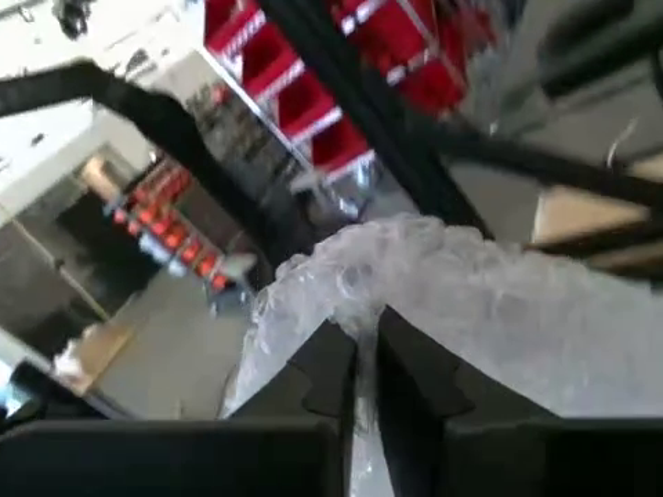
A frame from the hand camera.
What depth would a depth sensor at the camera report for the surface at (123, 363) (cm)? 359 cm
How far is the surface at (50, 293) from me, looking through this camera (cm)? 334 cm
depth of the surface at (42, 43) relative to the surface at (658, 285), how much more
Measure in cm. 291 cm
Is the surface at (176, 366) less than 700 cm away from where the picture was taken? Yes
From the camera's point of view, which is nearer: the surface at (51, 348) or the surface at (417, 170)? The surface at (417, 170)
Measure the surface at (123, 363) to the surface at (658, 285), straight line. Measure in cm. 387 cm
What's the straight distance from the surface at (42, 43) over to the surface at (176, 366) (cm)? 260 cm
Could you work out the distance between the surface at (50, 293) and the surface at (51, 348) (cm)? 42 cm
